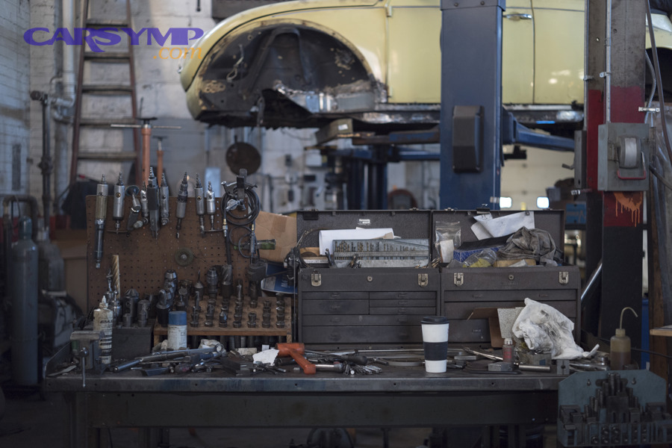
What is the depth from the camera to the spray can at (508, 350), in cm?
309.0
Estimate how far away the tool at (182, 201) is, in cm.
346.5
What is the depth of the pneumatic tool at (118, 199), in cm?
346.5
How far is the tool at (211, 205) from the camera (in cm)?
352.0
